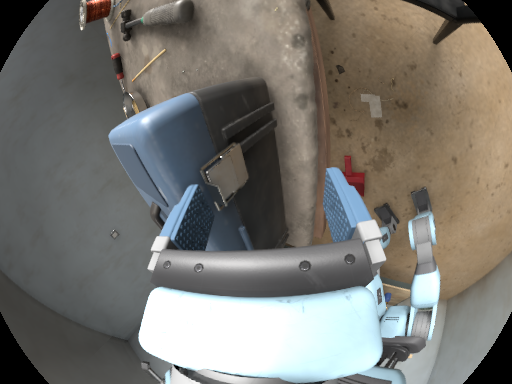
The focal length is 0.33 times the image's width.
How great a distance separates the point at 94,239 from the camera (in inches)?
43.95

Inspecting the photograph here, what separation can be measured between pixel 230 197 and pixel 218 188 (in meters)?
0.042

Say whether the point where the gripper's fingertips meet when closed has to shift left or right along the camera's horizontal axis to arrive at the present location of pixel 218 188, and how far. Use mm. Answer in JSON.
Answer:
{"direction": "left", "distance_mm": 37}

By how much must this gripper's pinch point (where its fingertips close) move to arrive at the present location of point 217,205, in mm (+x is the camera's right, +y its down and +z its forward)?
(-44, 11, 33)

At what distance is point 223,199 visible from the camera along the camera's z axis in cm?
14.7

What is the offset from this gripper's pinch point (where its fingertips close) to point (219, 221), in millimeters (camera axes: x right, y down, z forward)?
(-46, 30, 50)

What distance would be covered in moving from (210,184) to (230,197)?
0.136ft

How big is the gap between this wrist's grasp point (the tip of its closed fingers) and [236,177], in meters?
0.056

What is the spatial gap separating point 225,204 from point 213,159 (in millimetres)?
42

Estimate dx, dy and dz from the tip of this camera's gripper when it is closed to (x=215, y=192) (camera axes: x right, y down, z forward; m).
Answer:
(-0.041, -0.002, 0.015)

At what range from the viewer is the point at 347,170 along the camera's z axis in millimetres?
954

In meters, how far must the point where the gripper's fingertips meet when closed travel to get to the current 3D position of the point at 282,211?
0.222

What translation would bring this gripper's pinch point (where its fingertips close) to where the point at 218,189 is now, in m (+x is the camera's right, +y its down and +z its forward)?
(-0.037, -0.005, 0.008)

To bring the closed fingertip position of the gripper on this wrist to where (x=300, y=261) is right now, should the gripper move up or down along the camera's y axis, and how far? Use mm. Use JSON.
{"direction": "down", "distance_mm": 24}

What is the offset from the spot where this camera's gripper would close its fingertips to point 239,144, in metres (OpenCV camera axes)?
(-0.023, -0.051, 0.038)

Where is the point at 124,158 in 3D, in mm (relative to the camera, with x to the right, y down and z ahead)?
(-165, -42, 166)

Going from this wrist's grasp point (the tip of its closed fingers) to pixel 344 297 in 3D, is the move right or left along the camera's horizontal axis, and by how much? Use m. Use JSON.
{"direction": "right", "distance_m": 0.024}

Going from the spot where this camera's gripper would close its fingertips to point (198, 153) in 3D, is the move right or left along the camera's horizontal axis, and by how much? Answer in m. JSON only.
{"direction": "left", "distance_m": 0.055}

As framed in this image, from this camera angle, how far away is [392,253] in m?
1.153

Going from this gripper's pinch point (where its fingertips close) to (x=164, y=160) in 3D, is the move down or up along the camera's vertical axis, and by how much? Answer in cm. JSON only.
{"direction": "up", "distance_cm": 2.6}
